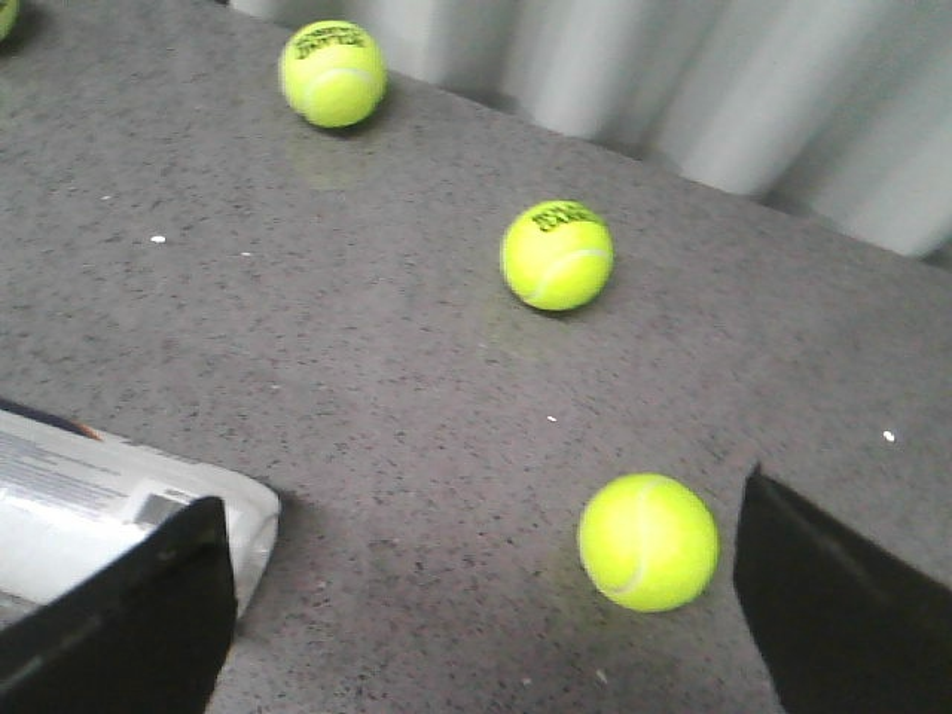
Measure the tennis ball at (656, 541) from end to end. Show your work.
Physical size ~ 6.6 cm
Endpoints: (580, 550), (716, 535)
Size in the image = sqrt((716 - 580)**2 + (550 - 535)**2) = 137 px
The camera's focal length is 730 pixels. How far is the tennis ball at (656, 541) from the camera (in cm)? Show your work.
Distance from the camera = focal length * physical size / size in the image = 730 * 6.6 / 137 = 35.2 cm
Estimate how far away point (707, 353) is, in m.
0.48
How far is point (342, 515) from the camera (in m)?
0.39
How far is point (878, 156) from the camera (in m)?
0.53
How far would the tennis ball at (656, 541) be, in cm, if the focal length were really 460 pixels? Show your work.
Distance from the camera = focal length * physical size / size in the image = 460 * 6.6 / 137 = 22.2 cm
